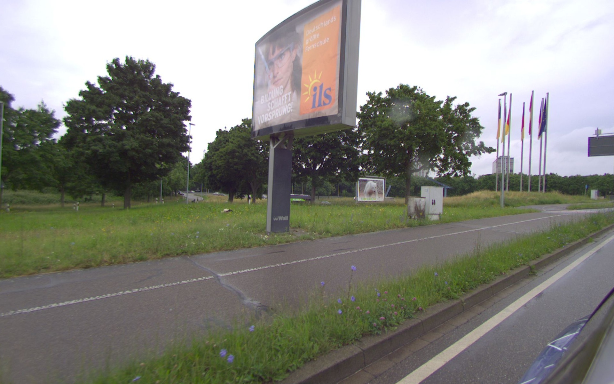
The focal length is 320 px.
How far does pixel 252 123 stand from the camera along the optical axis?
30.9 feet

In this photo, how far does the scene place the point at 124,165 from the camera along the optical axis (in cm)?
2758

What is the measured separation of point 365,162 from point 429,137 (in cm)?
1059

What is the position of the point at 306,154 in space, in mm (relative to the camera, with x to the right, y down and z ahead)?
(393, -3615, 34668)

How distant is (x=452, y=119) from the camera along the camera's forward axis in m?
33.2

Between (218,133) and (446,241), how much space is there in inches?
2022

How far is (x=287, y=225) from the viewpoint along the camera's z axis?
31.7 feet

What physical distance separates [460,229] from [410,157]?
26955mm

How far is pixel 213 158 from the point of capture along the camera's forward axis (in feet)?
148

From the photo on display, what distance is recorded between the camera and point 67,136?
94.3 feet

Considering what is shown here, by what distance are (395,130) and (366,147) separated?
531 cm

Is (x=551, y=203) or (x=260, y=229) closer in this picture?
(x=260, y=229)

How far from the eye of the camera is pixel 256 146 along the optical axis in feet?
148

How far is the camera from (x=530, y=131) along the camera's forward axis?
60.3 meters

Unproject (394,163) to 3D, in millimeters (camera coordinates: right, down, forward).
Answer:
(9674, -2549, 33516)

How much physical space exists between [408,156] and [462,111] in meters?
7.20

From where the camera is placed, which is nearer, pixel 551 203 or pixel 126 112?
pixel 126 112

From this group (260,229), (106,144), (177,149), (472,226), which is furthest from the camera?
(177,149)

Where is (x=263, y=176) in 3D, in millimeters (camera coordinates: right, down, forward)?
(-5338, -1556, 43483)

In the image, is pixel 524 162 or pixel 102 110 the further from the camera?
pixel 524 162

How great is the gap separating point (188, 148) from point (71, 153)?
10.0 meters

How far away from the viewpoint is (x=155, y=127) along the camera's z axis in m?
29.3

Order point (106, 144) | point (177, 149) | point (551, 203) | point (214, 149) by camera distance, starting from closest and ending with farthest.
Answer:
point (106, 144) → point (177, 149) → point (551, 203) → point (214, 149)
